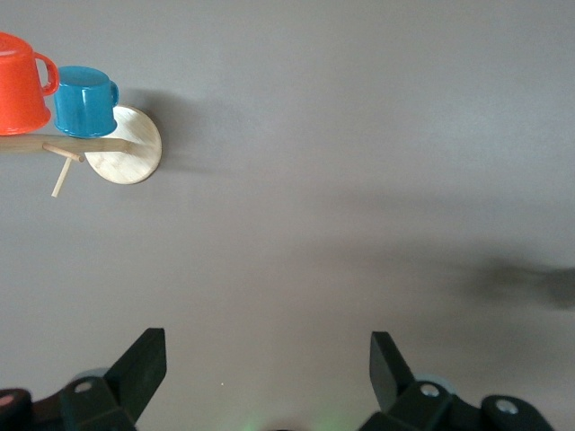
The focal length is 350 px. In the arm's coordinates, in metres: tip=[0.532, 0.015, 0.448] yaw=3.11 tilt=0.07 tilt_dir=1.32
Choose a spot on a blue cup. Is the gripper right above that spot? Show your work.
Blue cup: at (86, 96)
Going straight down, the gripper lands at: (288, 215)
Error right in the picture ≈ -0.245 m
Error up in the picture ≈ 0.175 m
Picture right, in the arm's axes = (cos(yaw), sin(yaw)) = (cos(3.11), sin(3.11)) = (-1.000, 0.032)
Picture up, in the arm's axes = (-sin(yaw), cos(yaw)) = (-0.032, -1.000)
Move = error right · picture right + error up · picture up = -0.245 · (-1.000, 0.032) + 0.175 · (-0.032, -1.000) = (0.239, -0.183) m
New position = tip + move = (0.532, 0.015) + (0.239, -0.183) = (0.771, -0.168) m
Length of the move = √(0.239² + (-0.183)²) = 0.301 m
Lined up (within 0.02 m)? 0.301 ≥ 0.02, so no
